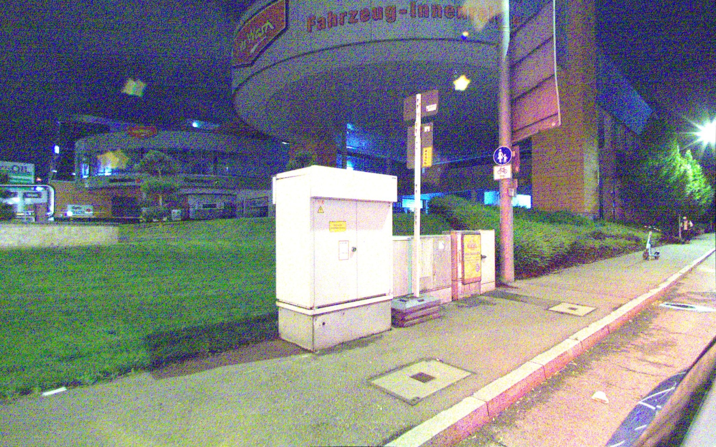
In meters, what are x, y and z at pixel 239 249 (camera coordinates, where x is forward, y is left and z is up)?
(8.24, 2.53, -0.65)

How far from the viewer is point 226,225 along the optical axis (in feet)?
38.7

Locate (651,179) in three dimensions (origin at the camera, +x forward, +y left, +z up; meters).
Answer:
(28.80, -23.18, 2.99)

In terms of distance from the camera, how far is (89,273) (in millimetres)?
5261

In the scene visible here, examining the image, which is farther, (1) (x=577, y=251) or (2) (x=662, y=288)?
(1) (x=577, y=251)

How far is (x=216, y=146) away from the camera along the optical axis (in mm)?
49294

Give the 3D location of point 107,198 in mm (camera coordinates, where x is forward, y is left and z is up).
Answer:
(56076, 37224, 3039)

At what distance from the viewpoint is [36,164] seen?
50651 millimetres

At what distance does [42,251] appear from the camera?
5.68 metres

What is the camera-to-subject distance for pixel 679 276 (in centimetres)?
922

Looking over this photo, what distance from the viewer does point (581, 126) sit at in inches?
943

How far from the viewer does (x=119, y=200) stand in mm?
57213

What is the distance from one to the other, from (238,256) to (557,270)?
331 inches

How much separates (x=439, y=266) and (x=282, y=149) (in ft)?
169

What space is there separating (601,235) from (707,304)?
1359 cm

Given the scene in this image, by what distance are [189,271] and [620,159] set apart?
133ft

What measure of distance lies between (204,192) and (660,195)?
56241 millimetres

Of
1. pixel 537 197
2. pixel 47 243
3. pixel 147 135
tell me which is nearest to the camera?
pixel 47 243

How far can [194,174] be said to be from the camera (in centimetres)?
4827

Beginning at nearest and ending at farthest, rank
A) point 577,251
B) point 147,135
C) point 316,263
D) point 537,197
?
point 316,263 → point 577,251 → point 537,197 → point 147,135

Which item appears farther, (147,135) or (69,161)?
(69,161)

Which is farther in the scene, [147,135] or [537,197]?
[147,135]

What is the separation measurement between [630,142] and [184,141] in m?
52.5
